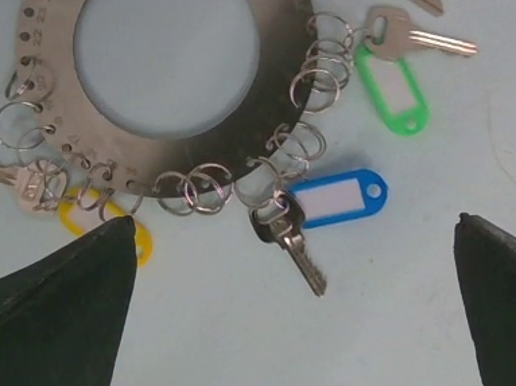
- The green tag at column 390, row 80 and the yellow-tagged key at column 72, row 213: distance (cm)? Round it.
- Roughly 16 centimetres
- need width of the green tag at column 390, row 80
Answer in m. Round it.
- Roughly 0.02 metres
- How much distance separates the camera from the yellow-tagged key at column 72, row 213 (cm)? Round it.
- Roughly 27 centimetres
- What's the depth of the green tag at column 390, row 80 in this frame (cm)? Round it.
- Roughly 27 centimetres
